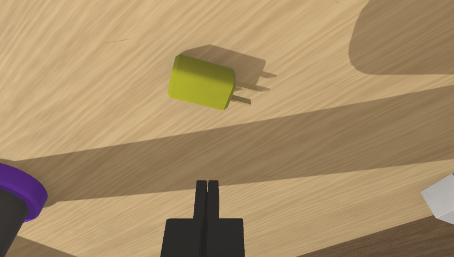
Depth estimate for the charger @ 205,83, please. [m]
I'd estimate 0.188 meters.
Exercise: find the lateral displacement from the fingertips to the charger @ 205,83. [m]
My estimate is 0.004 meters left.
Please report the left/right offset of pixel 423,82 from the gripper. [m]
Looks like 0.160 meters right.
